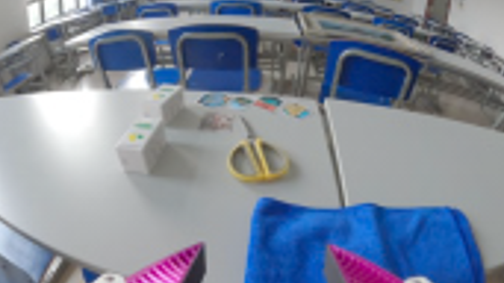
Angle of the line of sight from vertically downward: 53°
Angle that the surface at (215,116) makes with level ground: 0°
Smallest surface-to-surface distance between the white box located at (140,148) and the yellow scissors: 96 mm
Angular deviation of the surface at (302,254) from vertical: 82°
